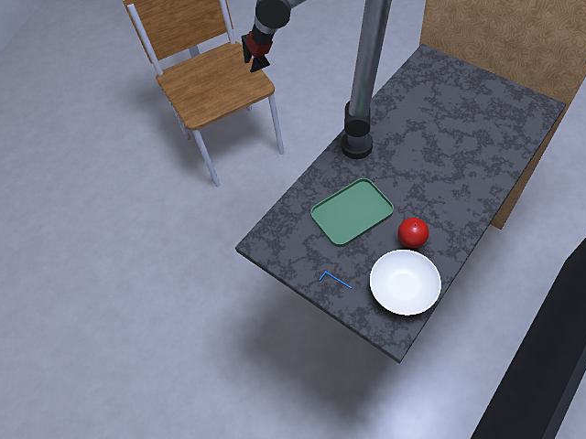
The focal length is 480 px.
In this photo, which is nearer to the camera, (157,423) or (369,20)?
(369,20)

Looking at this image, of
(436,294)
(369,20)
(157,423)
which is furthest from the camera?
(157,423)

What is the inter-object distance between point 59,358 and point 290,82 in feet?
6.085

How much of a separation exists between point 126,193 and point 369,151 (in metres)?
1.530

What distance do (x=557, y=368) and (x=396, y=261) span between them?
0.464m

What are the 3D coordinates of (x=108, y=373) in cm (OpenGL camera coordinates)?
(-76.5, -64.2, -205.0)

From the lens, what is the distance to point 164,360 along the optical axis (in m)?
2.052

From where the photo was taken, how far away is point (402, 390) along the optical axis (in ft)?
6.168

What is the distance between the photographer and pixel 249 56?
4.031ft

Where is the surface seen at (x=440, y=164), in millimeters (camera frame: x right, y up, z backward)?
(451, 169, -1428)

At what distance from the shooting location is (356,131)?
1.367 m

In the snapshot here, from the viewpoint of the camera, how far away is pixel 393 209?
1342 mm

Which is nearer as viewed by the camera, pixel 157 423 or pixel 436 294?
pixel 436 294

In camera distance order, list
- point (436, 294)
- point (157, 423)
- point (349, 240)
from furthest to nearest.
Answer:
point (157, 423) → point (349, 240) → point (436, 294)

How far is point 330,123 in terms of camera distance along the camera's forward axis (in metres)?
2.644

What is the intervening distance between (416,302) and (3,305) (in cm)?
194.8

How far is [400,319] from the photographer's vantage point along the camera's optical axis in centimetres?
119.4

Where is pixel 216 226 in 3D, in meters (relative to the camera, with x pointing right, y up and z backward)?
(-0.371, -0.033, -2.370)

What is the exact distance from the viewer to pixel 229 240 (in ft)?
7.611

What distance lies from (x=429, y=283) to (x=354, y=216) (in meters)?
0.288

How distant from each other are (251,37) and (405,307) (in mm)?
760

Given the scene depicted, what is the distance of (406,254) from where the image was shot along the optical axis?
4.102 feet
